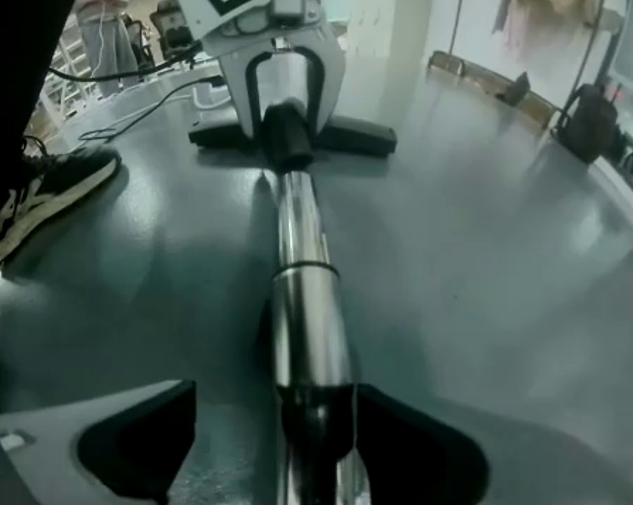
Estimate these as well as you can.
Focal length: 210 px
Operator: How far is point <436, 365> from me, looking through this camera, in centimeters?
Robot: About 12.3 centimeters from the camera.
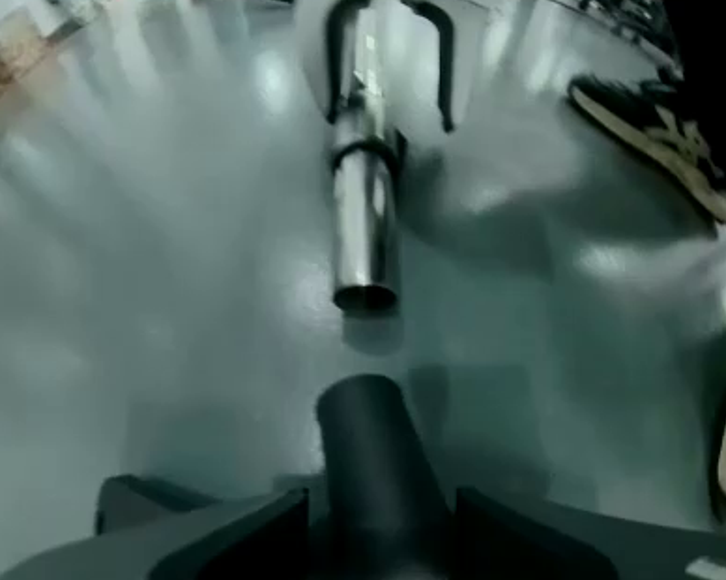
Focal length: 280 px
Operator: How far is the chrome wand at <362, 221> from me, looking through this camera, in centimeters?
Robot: About 13.3 centimeters from the camera.
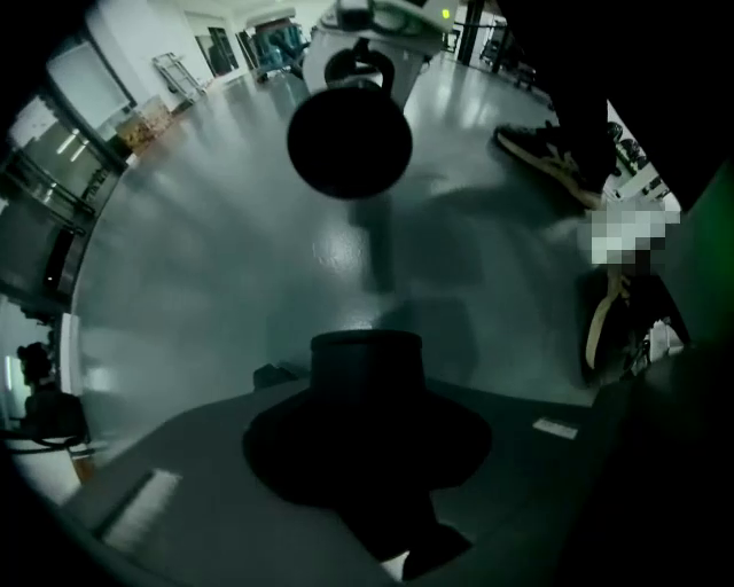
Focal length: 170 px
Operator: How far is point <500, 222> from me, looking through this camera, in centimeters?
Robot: About 18.9 centimeters from the camera.
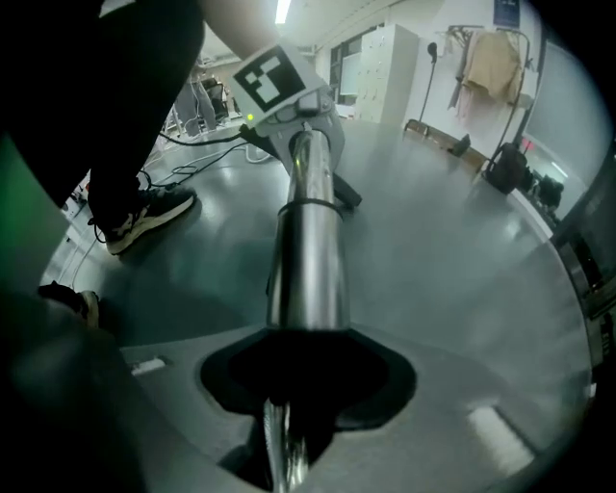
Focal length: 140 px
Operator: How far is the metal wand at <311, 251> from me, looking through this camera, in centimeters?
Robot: About 8.8 centimeters from the camera.
